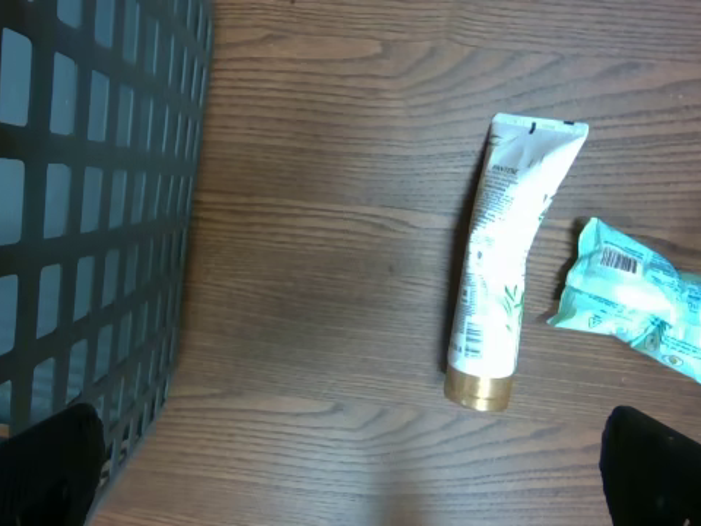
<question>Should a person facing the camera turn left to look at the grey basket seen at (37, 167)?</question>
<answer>No.</answer>
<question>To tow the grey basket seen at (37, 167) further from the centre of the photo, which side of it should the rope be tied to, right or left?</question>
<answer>Left.</answer>
